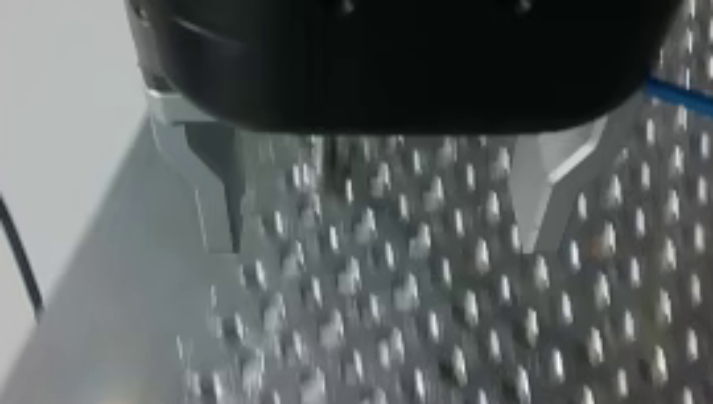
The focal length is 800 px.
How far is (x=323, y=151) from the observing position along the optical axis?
0.297 meters

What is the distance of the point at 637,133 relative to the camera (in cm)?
30.7

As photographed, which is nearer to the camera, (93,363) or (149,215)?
(93,363)

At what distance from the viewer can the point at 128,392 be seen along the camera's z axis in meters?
0.249

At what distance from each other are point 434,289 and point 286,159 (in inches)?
2.86

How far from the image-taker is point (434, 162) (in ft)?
0.971

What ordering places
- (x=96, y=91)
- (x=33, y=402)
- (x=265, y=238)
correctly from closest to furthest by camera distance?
(x=33, y=402) < (x=265, y=238) < (x=96, y=91)

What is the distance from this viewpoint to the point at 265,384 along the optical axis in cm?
25.2

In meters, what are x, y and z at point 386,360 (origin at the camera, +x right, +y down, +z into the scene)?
(0.010, 0.051, 0.257)

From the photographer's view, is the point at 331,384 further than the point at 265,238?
No

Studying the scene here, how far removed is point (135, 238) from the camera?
27.5 cm

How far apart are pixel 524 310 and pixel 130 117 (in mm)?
170

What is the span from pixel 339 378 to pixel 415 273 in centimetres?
4.5

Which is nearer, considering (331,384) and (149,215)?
(331,384)

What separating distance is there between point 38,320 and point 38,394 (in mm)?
25

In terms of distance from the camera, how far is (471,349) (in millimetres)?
261

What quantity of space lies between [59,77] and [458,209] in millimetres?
176

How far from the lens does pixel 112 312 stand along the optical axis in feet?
0.859

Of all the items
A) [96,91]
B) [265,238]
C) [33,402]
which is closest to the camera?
[33,402]

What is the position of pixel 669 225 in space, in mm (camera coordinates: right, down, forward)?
(110, 8, 288)

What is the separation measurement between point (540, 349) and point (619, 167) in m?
0.080

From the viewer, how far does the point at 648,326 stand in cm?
26.9

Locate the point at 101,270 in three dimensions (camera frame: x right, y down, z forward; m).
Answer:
(-0.086, 0.023, 0.269)
